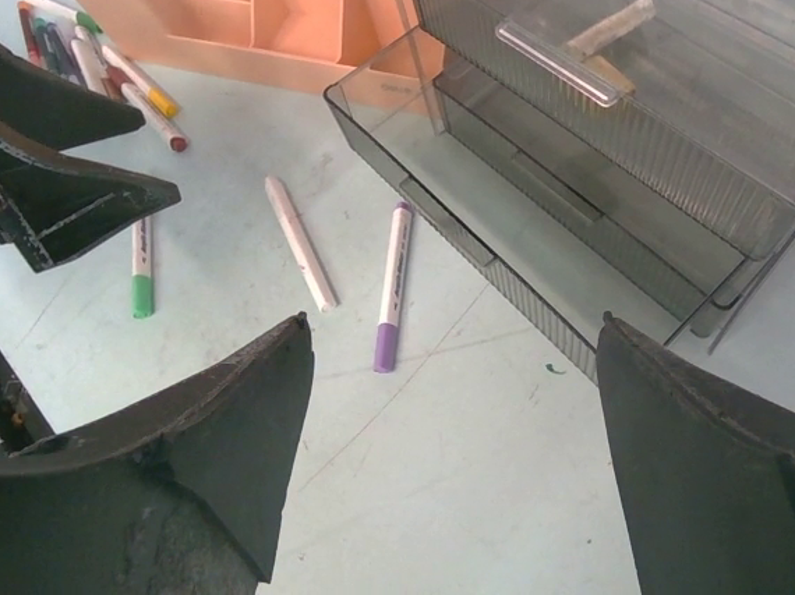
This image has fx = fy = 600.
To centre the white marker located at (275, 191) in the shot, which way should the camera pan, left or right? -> Left.
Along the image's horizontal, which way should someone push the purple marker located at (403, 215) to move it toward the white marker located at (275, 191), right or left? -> Left.
